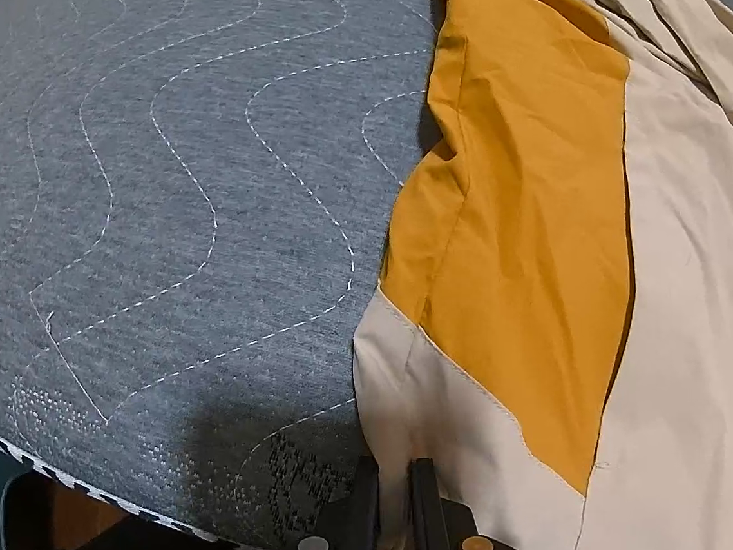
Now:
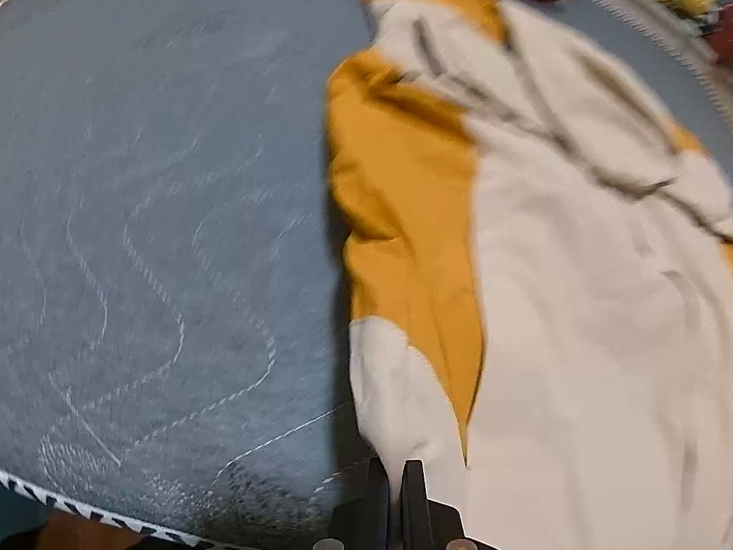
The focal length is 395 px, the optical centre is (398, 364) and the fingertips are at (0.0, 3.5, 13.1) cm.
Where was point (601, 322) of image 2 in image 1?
out of view
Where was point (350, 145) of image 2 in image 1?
[460, 21]
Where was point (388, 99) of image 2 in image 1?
out of view
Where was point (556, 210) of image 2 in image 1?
[713, 143]
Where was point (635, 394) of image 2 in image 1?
out of view
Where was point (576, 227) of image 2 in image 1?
out of view
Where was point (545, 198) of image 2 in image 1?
[703, 126]
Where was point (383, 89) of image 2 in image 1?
out of view
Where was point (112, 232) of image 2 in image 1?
[136, 107]
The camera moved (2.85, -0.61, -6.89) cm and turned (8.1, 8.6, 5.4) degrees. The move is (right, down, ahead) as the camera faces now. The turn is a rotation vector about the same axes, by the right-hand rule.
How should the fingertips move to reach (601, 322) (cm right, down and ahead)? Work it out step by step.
Same point in image 1: out of view, so can't triangulate
Depth by eye ≈ 25.8 cm
Right of the camera ≈ 14.7 cm
Down from the camera ≈ -3.0 cm
From the fingertips = (right, down, depth) - fingertips = (14.7, -3.0, 25.8) - (0.0, 3.5, 13.1) = (14.7, -6.5, 12.7) cm
If I closed now, would that point be between the fingertips? no
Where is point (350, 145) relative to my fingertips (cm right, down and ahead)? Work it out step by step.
Same point in image 1: (460, 21)
Lens distortion: too large to triangulate
Depth by eye ≈ 20.6 cm
Right of the camera ≈ -2.8 cm
Down from the camera ≈ -12.9 cm
From the fingertips = (right, down, depth) - fingertips = (-2.8, -12.9, 20.6) - (0.0, 3.5, 13.1) = (-2.8, -16.4, 7.5) cm
If I closed now, would that point be between the fingertips? no
